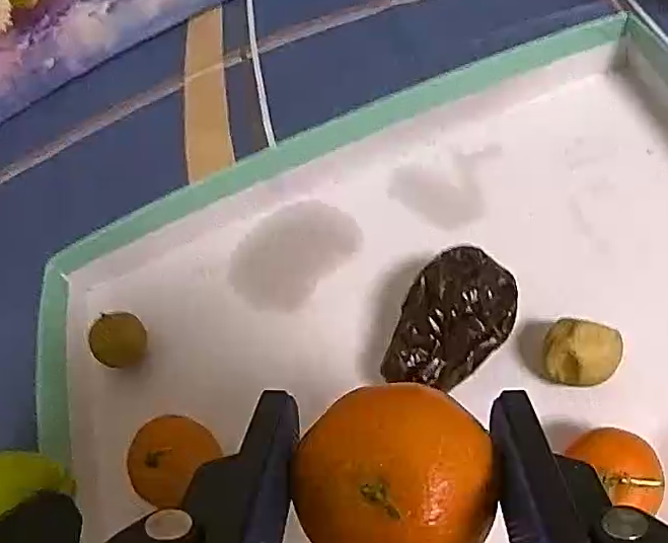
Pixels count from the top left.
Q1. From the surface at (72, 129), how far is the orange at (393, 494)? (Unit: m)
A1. 0.356 m

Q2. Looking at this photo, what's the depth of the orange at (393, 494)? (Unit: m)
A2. 0.097 m

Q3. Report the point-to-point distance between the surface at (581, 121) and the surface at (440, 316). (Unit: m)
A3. 0.118 m

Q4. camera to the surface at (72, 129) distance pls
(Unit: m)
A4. 0.375 m

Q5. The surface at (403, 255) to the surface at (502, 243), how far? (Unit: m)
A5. 0.039 m

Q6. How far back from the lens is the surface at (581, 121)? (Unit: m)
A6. 0.247 m

